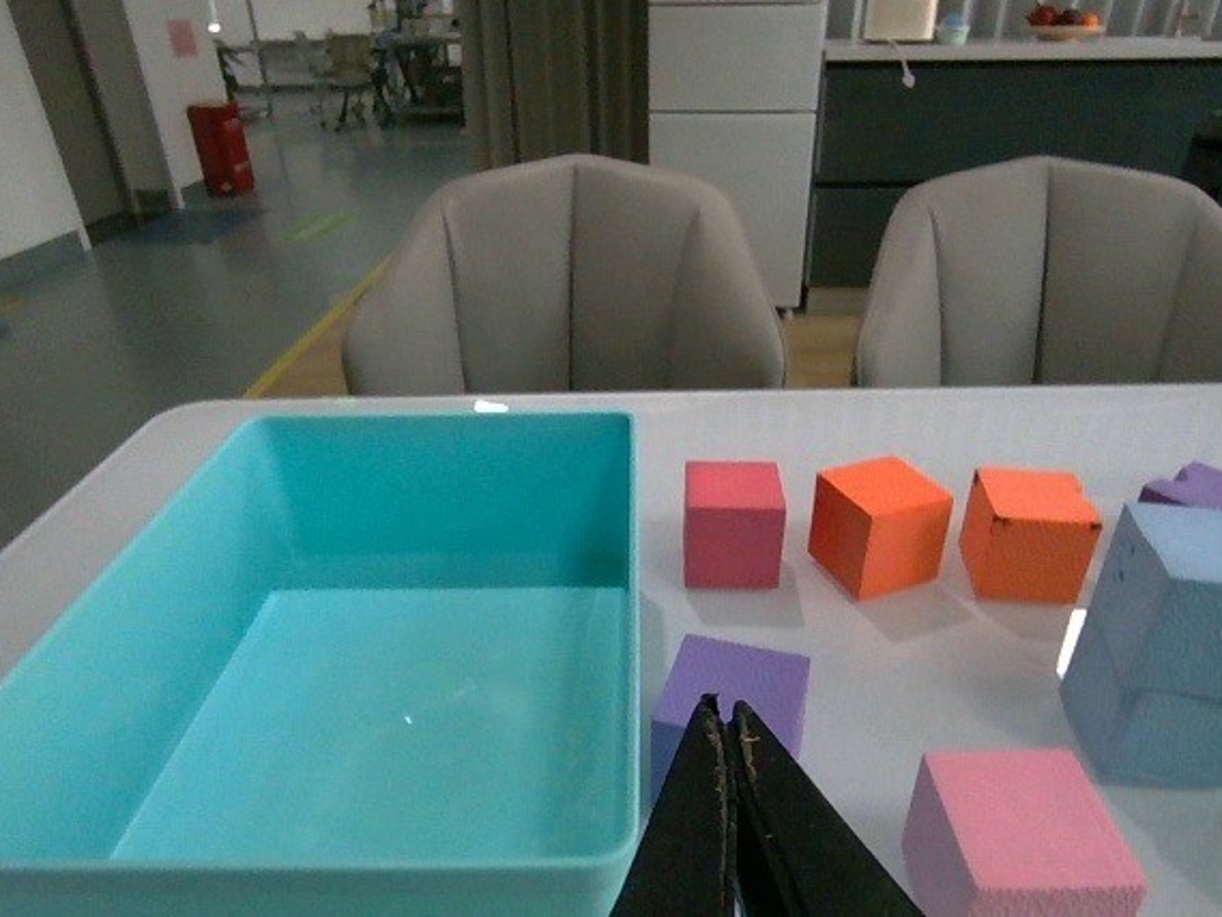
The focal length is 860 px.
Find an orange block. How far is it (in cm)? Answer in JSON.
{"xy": [877, 533], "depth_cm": 49.3}
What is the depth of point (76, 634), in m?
0.352
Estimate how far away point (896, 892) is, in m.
0.069
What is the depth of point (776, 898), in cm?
7.4
